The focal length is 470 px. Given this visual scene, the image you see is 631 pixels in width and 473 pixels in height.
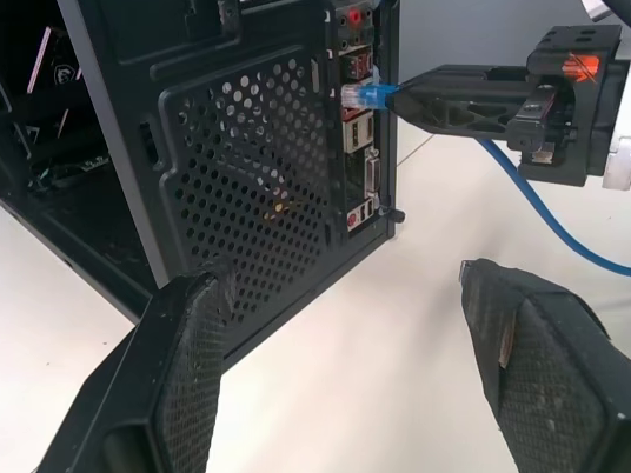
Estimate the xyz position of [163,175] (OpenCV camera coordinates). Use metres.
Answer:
(-0.065, -0.026, 0.198)

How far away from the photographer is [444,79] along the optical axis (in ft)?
0.748

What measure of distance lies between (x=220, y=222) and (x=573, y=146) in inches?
6.30

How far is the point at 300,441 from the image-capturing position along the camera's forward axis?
0.232m

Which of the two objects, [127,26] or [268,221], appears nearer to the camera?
[127,26]

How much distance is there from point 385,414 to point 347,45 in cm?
19.9

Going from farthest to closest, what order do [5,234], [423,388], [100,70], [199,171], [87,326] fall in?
[5,234] → [87,326] → [423,388] → [199,171] → [100,70]

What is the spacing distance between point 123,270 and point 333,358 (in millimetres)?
177

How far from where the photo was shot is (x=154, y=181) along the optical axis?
19.6 cm

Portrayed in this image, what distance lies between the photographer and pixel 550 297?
0.075 meters

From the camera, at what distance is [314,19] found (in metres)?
0.229

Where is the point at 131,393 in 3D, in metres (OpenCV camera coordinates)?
(-0.024, 0.021, 0.061)

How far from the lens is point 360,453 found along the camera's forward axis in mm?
225

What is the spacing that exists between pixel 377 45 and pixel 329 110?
0.053 m

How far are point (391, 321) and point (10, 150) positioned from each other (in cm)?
38.9

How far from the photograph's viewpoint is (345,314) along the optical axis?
303mm

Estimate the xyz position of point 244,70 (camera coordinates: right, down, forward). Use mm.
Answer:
(-32, -76, 209)

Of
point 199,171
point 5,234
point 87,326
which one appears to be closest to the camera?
point 199,171

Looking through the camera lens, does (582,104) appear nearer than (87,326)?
Yes

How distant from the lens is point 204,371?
7.8cm

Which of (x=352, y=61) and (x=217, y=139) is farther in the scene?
(x=352, y=61)

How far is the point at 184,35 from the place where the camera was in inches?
7.14

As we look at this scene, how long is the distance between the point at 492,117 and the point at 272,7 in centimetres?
10.9
